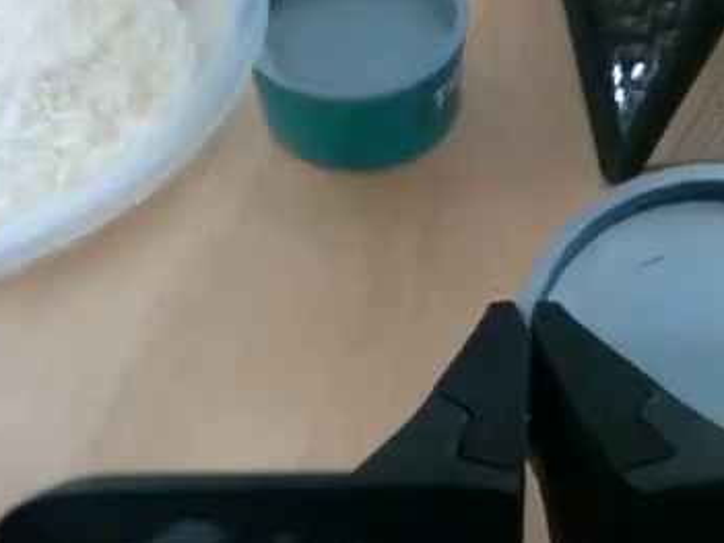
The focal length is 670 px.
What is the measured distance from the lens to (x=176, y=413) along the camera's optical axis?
0.559 ft

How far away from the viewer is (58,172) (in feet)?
0.63

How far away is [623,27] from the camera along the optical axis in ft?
0.57

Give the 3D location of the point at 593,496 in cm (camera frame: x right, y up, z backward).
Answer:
(2.5, -2.4, -6.9)

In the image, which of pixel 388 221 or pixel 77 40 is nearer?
pixel 388 221

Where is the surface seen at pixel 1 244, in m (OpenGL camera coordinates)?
(-0.070, 0.006, -0.143)

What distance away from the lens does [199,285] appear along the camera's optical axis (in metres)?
0.19

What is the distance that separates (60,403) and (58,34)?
114 mm

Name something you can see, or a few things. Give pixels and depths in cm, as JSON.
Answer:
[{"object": "green tin", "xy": [359, 48], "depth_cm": 18.2}]

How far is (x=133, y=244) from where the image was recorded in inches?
7.60

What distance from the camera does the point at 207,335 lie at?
0.18 metres

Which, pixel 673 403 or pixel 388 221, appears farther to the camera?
pixel 388 221

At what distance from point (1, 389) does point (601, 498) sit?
15.7cm

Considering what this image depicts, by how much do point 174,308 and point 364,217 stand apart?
55 mm

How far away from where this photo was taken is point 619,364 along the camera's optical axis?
80 millimetres

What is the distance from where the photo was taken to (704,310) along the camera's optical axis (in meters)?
0.10

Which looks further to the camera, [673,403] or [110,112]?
[110,112]

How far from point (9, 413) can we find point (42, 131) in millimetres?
78
